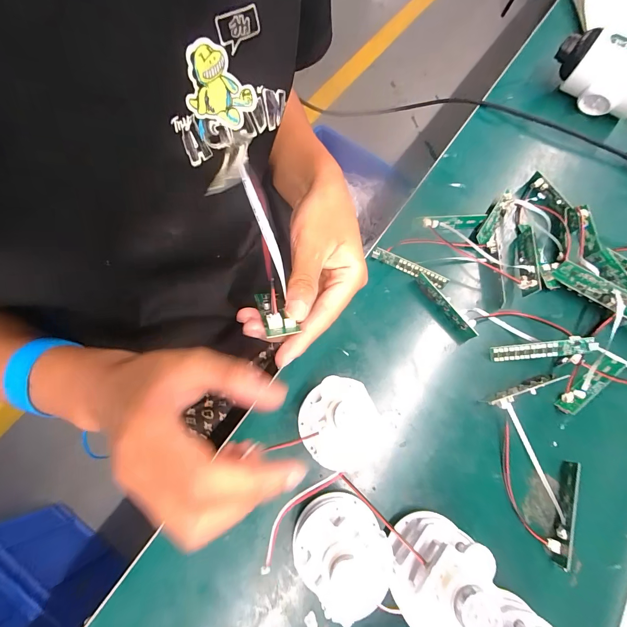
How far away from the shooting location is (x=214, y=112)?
22.3 centimetres

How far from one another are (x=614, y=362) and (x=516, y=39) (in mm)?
2081

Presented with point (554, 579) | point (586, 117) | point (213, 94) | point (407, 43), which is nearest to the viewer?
point (213, 94)

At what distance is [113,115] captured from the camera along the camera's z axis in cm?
18.0

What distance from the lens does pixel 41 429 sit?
1249mm

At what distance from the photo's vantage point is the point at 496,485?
279mm

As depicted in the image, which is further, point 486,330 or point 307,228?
point 486,330

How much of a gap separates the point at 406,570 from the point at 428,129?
1640 millimetres

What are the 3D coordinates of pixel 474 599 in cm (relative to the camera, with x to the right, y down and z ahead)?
(9.5, 16.8, 18.4)

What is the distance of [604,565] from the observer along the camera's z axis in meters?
0.263

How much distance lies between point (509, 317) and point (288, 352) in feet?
0.871

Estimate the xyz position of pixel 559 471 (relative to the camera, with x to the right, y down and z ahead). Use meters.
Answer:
(0.223, 0.143, 0.283)

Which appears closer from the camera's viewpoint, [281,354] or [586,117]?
[281,354]

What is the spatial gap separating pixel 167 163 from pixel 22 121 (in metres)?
0.079

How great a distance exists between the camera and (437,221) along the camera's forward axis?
1.182 ft

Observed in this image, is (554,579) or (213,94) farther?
(554,579)

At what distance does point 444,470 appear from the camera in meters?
0.282

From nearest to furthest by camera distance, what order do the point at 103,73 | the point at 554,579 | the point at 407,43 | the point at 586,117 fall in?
the point at 103,73 → the point at 554,579 → the point at 586,117 → the point at 407,43

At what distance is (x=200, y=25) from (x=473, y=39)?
215.9 cm

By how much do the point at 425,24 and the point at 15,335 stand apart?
7.385 ft

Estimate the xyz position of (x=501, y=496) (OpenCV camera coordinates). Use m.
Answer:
(0.166, 0.161, 0.277)

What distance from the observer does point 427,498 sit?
273 millimetres

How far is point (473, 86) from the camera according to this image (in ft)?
5.190
